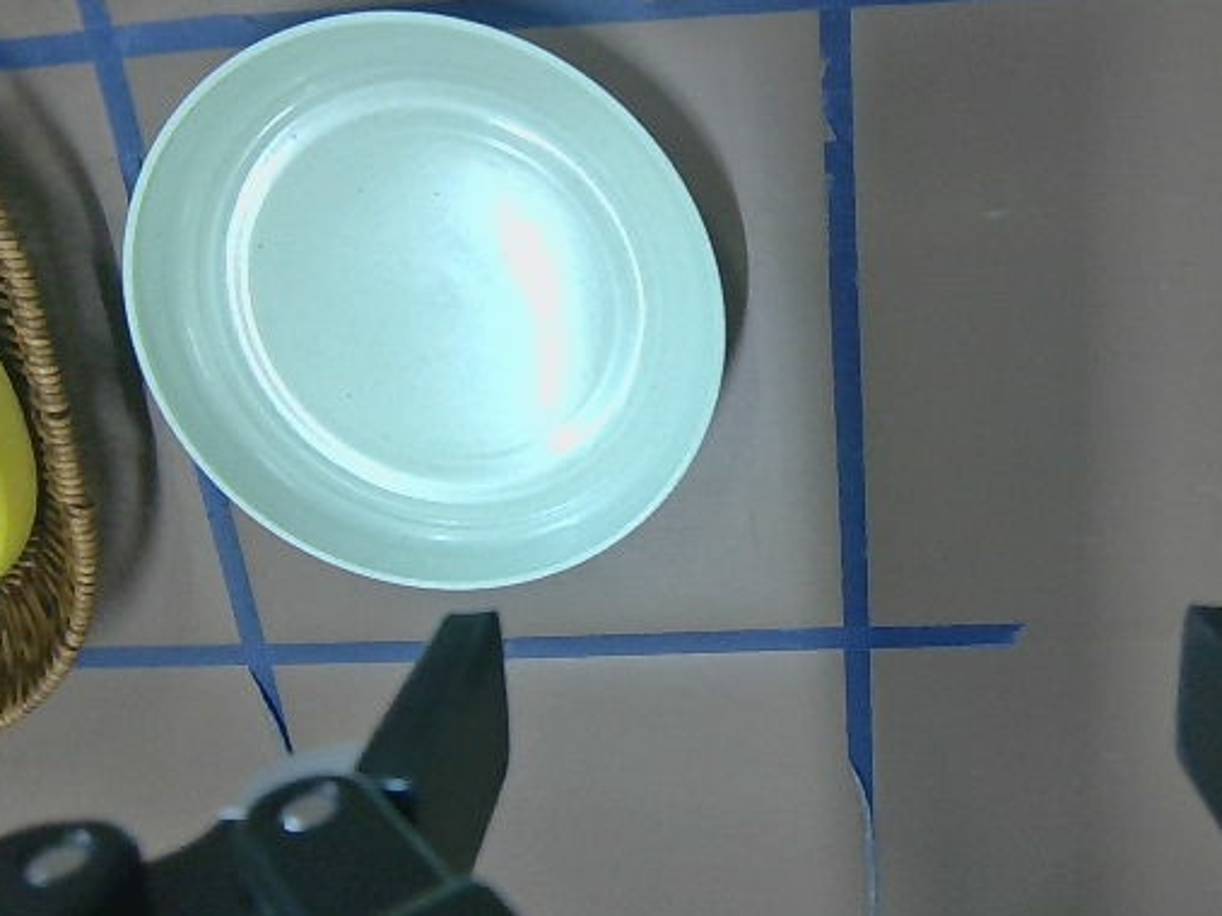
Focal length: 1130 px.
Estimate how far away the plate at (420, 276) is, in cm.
35.7
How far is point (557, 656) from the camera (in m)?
0.440
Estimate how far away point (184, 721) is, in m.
0.461
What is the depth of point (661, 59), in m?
0.359
